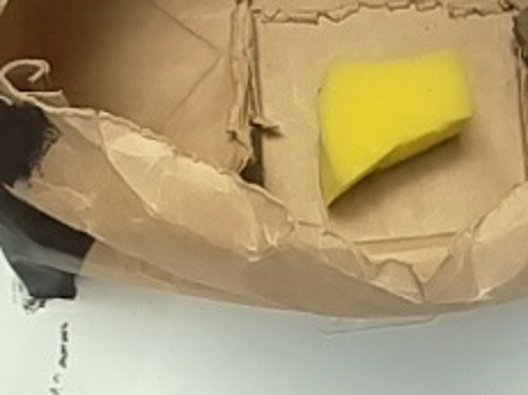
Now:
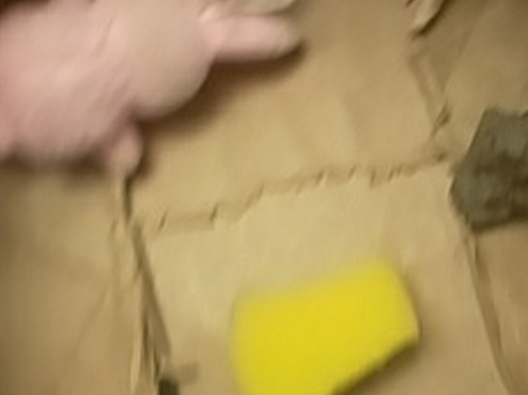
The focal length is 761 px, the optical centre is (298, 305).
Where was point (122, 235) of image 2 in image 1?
[243, 14]
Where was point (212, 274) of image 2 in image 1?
[307, 62]
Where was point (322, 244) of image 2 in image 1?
[401, 55]
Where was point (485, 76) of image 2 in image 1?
out of view
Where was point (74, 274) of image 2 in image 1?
[195, 42]
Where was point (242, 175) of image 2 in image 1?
out of view
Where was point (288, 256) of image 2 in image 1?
[371, 59]
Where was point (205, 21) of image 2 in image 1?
out of view
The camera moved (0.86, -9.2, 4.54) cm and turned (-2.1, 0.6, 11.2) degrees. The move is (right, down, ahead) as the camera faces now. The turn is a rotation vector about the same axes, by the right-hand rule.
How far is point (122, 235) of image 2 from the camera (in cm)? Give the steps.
Match in image 1: (243, 14)
Lens distortion: small
With the camera's turn undone = (243, 14) rotated by (2.1, -0.6, -11.2) degrees = (175, -1)
Parallax in y = -1 - 235 = -236 px
Pixels from centre = -1 - 305 = -306 px
Depth = (focal length * move down - pixels from centre * move ahead) / parallax = (761 * (-9.2) - (-306) * 4.54) / (-236) = (-7001.2 - (-1389.24)) / (-236) = -5611.96 / (-236) = 23.8 cm
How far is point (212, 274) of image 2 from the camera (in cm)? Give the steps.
Match in image 1: (307, 62)
Lens distortion: small
With the camera's turn undone = (307, 62) rotated by (2.1, -0.6, -11.2) degrees = (248, 35)
Parallax in y = 35 - 274 = -239 px
Pixels from centre = 35 - 305 = -270 px
Depth = (focal length * move down - pixels from centre * move ahead) / parallax = (761 * (-9.2) - (-270) * 4.54) / (-239) = (-7001.2 - (-1225.8)) / (-239) = -5775.4 / (-239) = 24.2 cm
